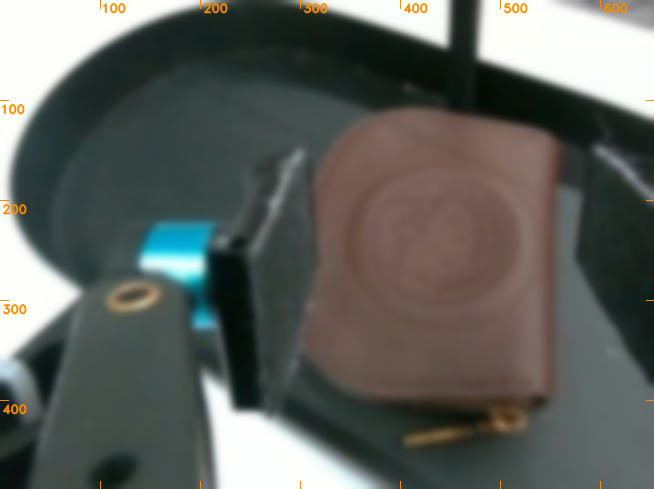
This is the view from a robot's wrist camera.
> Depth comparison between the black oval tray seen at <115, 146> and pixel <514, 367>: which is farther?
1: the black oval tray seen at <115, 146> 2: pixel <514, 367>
1
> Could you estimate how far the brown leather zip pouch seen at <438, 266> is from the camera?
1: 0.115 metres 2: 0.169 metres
2
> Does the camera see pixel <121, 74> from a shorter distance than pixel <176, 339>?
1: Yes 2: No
2
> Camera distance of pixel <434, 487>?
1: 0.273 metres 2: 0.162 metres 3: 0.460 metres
2
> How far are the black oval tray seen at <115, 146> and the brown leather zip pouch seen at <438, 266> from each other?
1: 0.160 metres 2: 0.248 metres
1
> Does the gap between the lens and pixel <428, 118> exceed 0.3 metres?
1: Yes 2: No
2
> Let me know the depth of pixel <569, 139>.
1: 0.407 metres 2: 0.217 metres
2
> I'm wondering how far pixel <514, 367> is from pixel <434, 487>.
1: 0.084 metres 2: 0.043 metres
2
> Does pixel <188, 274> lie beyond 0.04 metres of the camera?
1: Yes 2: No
1
